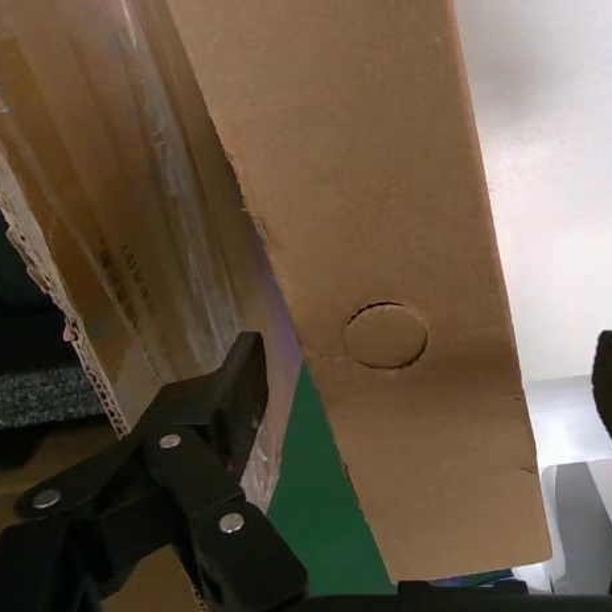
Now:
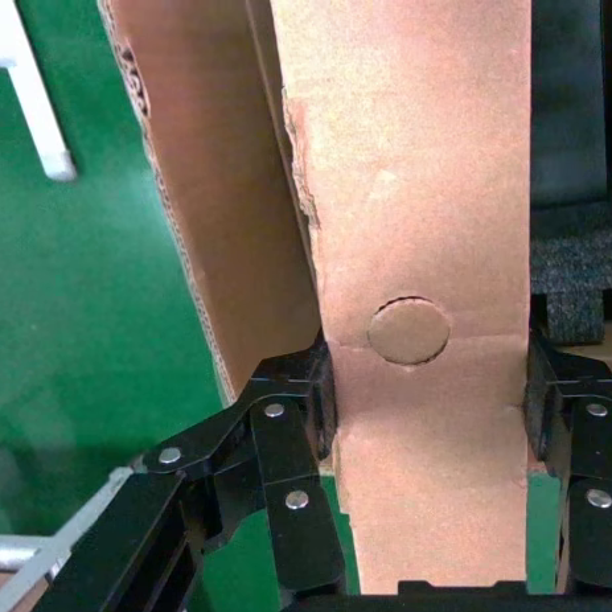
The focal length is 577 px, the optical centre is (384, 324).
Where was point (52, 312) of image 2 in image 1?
out of view
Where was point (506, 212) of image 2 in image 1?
moved
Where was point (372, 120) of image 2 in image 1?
moved
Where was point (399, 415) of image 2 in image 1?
moved
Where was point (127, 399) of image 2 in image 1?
out of view
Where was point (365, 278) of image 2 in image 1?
moved
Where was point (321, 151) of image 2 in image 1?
moved
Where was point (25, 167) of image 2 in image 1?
out of view
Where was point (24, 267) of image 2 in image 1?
out of view
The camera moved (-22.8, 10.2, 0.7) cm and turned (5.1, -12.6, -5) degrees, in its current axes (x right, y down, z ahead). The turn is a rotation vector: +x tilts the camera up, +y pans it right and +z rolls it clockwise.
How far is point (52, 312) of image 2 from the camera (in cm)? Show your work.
In image 1: out of view, so can't triangulate
Depth by eye ≈ 138.4 cm
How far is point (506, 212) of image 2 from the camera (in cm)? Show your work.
In image 1: it moved, so can't triangulate
Depth by eye ≈ 13.8 cm
